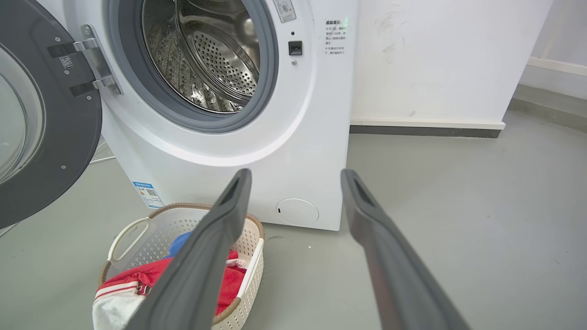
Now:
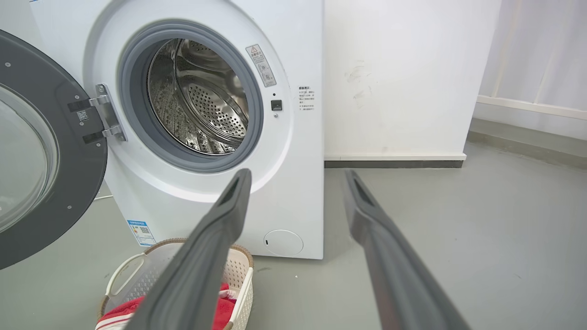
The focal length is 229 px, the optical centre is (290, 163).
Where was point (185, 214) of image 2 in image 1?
[191, 178]
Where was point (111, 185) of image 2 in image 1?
[112, 145]
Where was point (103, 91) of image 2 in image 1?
[90, 34]
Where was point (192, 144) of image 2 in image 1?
[199, 101]
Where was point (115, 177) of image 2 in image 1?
[114, 135]
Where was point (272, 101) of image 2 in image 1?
[290, 43]
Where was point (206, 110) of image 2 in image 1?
[213, 63]
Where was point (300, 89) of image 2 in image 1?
[327, 24]
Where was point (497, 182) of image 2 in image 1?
[538, 156]
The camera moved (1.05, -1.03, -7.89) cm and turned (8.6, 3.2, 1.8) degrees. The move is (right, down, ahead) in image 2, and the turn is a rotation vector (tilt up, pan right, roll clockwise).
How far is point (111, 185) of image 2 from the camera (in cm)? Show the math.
Match in image 1: (112, 145)
Lens distortion: small
Corrected for the turn = (112, 145) rotated by (-8.6, -3.2, -1.8) degrees = (90, 185)
Disparity in x = 90 − 111 = -21 px
Pixels from centre = 90 − 290 = -200 px
Depth = (focal length × move right − pixels from centre × move ahead) ÷ disparity = (229 × 1.05 − (-200) × (-7.89)) ÷ (-21) = (240.45 − 1578) ÷ (-21) = -1337.55 ÷ (-21) = 63.7 cm
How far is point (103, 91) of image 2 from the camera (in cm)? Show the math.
Match in image 1: (90, 34)
Lens distortion: too large to triangulate
Depth by eye ≈ 52.2 cm
